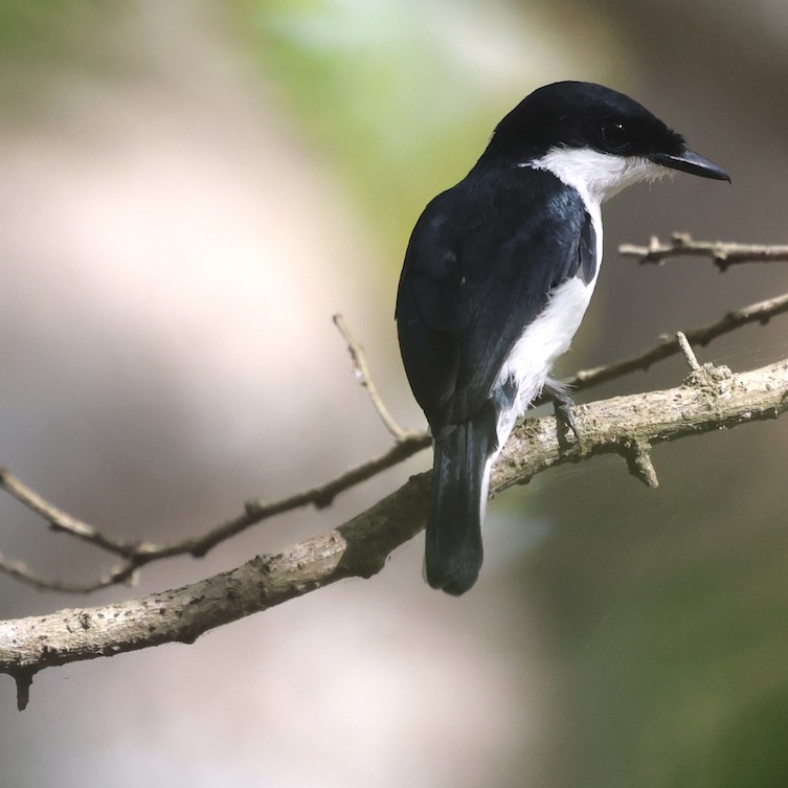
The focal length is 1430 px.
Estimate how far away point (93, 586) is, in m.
0.31
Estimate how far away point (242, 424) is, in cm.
33.2
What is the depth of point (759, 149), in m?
0.34
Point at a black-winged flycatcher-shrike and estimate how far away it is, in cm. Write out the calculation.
Location: (515, 285)
Endpoints: (424, 575), (590, 85)
Span in the image = sqrt((590 - 424)^2 + (575 - 85)^2) = 517 px
Real span: about 11.8 cm
Distance from the camera = focal length * real span / span in the image = 1430 * 11.8 / 517 = 32.6 cm
